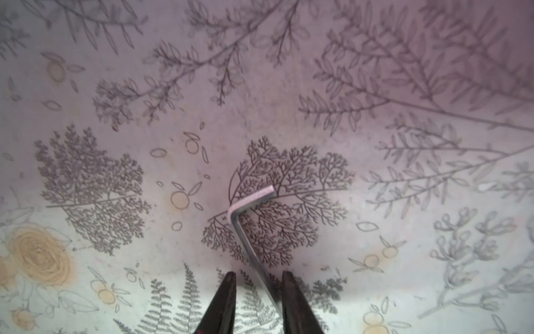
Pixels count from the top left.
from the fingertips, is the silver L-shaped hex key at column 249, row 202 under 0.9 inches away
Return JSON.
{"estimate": false}
